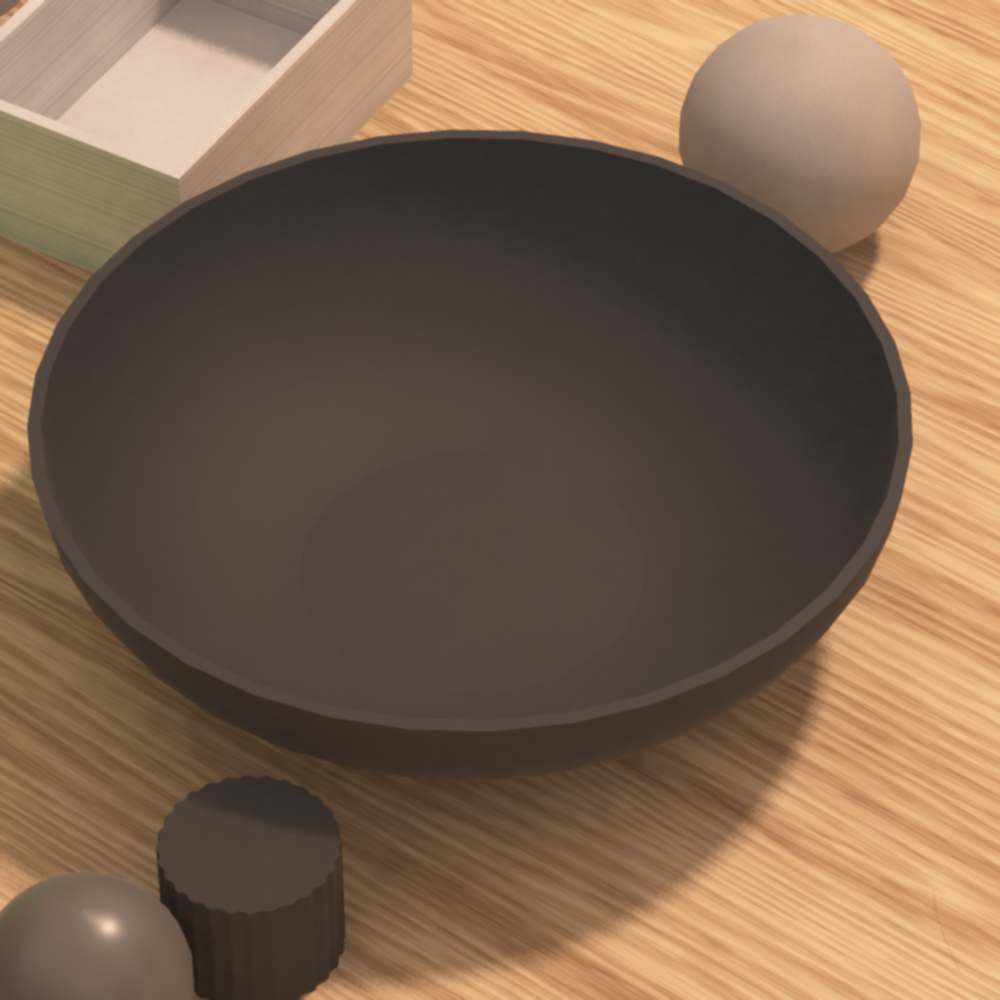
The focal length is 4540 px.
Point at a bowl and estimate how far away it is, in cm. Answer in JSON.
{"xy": [470, 450], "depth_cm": 102.3}
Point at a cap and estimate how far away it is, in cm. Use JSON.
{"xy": [254, 887], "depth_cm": 89.6}
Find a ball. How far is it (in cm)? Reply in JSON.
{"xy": [806, 124], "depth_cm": 103.6}
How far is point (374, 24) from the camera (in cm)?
109.8
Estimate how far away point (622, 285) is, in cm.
103.3
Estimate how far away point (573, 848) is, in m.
0.94
